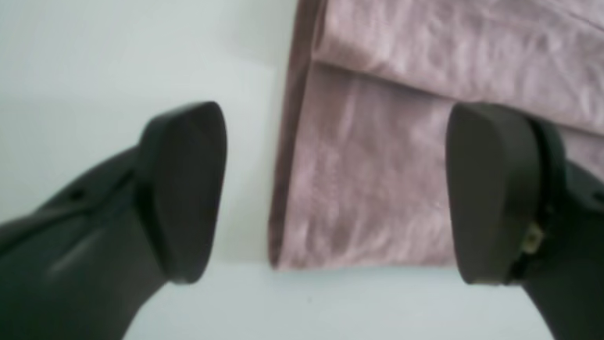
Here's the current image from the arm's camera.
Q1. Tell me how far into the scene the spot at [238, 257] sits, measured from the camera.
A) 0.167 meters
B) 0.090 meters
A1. A)

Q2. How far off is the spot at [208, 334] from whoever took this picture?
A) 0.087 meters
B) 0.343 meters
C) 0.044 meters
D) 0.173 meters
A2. D)

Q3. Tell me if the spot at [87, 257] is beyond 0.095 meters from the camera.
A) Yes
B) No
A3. B)

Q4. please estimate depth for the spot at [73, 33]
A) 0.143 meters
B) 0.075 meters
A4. A)

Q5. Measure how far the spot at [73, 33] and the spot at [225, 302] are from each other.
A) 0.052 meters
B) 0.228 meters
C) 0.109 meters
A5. C)

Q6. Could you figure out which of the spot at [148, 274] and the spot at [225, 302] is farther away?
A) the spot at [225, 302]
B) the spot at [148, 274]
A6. A)

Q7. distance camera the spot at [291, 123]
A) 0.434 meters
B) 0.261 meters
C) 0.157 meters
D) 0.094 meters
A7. C)

